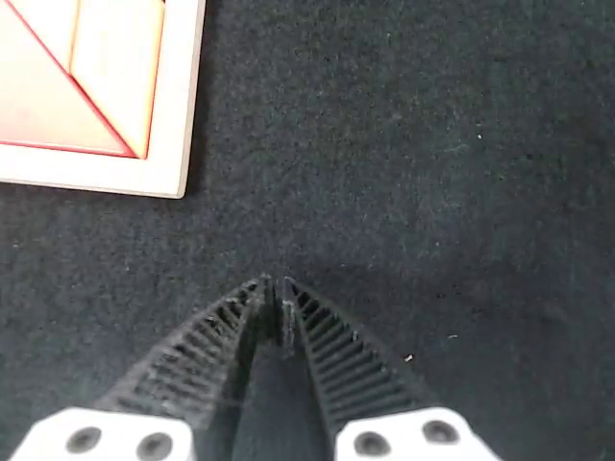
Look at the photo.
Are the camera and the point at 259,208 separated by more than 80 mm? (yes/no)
Yes.

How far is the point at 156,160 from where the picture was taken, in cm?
13.2 cm.

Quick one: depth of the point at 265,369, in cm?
13.2 cm.

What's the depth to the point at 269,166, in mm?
139 mm.

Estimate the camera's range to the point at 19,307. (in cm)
13.3 cm.

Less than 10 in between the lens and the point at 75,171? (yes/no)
Yes.

